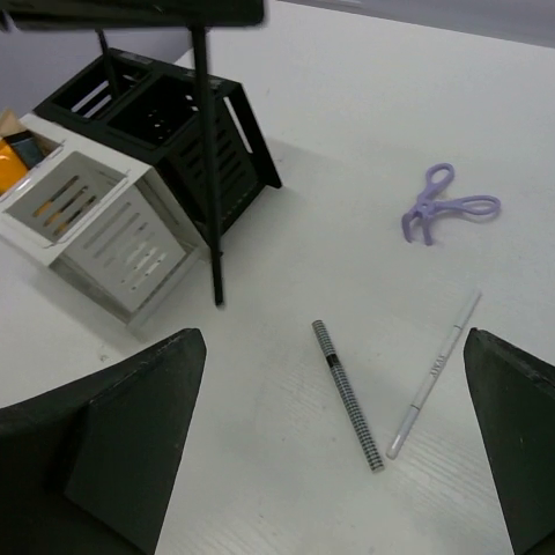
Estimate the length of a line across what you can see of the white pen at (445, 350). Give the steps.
Real span ≈ 15.2 cm
Edge pixels: (390, 457), (478, 289)
Span in pixels = sqrt((478 - 390)^2 + (457 - 289)^2) = 190 px
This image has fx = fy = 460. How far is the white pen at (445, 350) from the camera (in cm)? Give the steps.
Distance from the camera = focal length * real span / span in pixels = 460 * 15.2 / 190 = 36.8 cm
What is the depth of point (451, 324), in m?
0.37
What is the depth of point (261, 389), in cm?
37.1
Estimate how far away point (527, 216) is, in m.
0.41
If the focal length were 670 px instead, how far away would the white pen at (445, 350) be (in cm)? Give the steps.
Distance from the camera = focal length * real span / span in pixels = 670 * 15.2 / 190 = 53.6 cm
